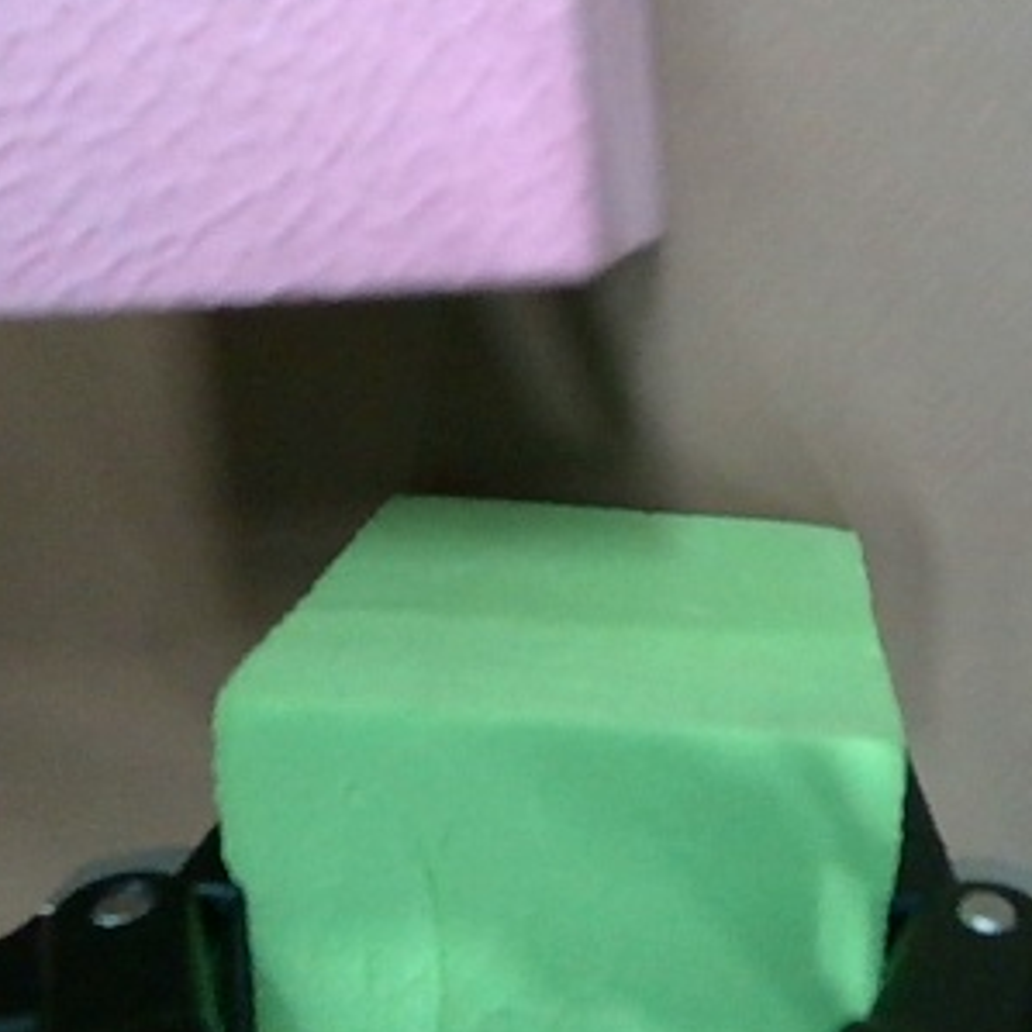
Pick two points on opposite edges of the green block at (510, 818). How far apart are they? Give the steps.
Physical size ≈ 5.8 cm
Edge pixels: (222, 818), (899, 818)
Size in the image = 899 − 222 = 677 px
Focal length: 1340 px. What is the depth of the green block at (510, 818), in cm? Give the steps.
Distance from the camera = focal length × physical size ÷ size in the image = 1340 × 5.8 ÷ 677 = 11.5 cm
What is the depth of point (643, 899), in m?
0.115
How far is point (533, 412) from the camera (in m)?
0.169
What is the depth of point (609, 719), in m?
0.112
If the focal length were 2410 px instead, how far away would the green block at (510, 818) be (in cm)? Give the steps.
Distance from the camera = focal length × physical size ÷ size in the image = 2410 × 5.8 ÷ 677 = 20.6 cm
